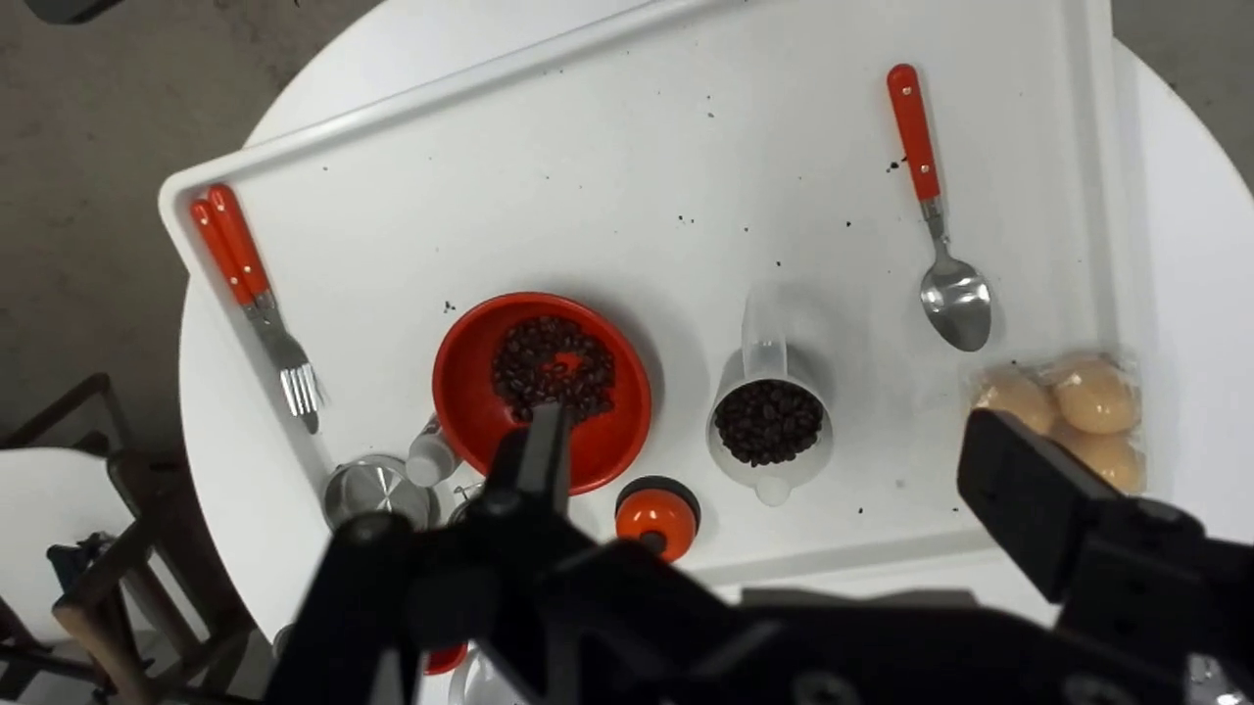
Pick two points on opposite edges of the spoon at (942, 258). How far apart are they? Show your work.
Actual size ~ 16.9 cm
Edge pixels: (893, 111), (973, 351)
Apparent size = sqrt((973 - 893)**2 + (351 - 111)**2) = 253 px
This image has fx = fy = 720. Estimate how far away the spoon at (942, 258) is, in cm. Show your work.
Depth = focal length * actual size / apparent size = 720 * 16.9 / 253 = 48.1 cm
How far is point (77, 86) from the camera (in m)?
1.459
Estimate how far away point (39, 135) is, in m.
1.517
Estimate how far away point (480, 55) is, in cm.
49.5
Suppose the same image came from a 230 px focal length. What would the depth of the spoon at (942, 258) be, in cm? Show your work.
Depth = focal length * actual size / apparent size = 230 * 16.9 / 253 = 15.4 cm
